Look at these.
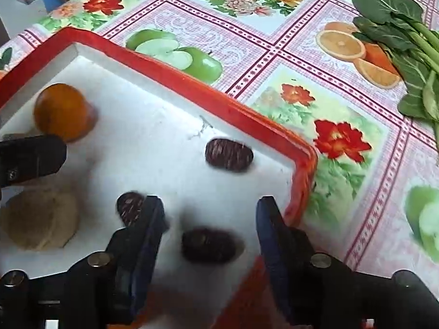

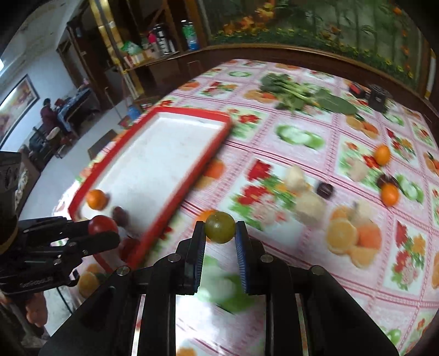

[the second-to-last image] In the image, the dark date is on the left.
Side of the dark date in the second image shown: right.
